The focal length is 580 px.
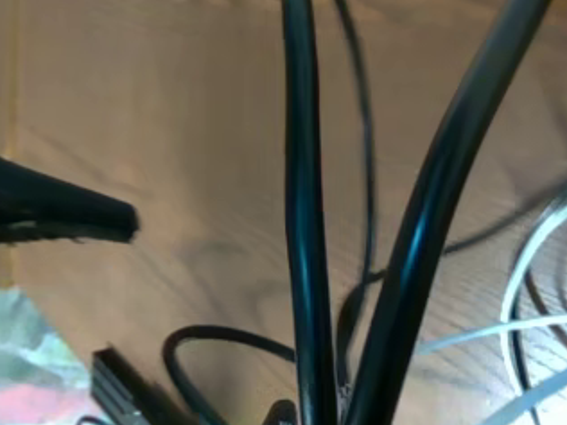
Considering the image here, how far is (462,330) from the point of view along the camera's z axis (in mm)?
318

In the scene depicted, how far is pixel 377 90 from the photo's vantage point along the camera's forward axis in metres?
0.354

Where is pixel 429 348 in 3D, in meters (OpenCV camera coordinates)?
(0.086, 0.080, 0.334)

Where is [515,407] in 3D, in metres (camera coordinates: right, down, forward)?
(0.120, 0.101, 0.290)

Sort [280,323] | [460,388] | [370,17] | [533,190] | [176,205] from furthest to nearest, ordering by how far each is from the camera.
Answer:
1. [176,205]
2. [280,323]
3. [370,17]
4. [460,388]
5. [533,190]

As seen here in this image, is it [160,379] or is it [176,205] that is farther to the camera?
[160,379]

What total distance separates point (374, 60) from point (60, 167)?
20.48 inches

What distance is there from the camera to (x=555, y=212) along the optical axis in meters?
0.275

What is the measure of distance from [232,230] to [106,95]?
25.7 cm

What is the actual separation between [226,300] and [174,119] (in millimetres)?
171

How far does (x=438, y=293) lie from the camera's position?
0.328m

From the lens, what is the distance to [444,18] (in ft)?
1.039

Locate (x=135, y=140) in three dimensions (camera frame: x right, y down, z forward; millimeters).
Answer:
(-147, -71, 594)

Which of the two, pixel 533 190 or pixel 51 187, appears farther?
pixel 533 190

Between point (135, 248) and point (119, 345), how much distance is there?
12.6cm

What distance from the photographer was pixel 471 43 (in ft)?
1.001

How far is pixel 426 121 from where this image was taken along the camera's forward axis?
1.079 ft

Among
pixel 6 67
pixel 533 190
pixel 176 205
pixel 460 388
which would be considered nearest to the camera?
pixel 533 190

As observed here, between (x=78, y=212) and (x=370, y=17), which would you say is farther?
(x=370, y=17)

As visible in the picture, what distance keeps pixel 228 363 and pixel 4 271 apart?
612 mm

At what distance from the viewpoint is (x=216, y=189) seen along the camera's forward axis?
49.2cm

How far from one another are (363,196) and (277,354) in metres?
0.152

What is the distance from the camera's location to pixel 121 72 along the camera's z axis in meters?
0.607
